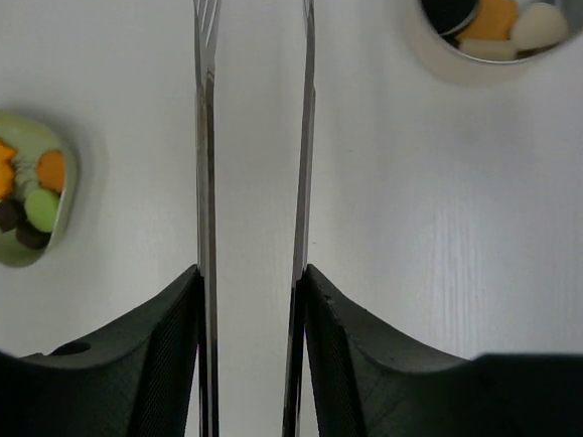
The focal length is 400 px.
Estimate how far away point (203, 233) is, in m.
0.362
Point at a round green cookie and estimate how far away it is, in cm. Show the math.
Position in the image: (40, 205)
Edges: (35, 228), (45, 189)
Size in pixels = sqrt((45 - 35)^2 + (228 - 189)^2) = 40 px
Actual size ≈ 4.1 cm
Depth = focal length * actual size / size in pixels = 400 * 4.1 / 40 = 41.0 cm
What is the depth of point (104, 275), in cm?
39.3
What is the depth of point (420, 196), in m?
0.319
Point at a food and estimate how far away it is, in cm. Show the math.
Position in the image: (51, 165)
Edges: (50, 151), (50, 188)
Size in pixels = 188 - 151 = 37 px
Actual size ≈ 3.7 cm
Depth = focal length * actual size / size in pixels = 400 * 3.7 / 37 = 40.0 cm
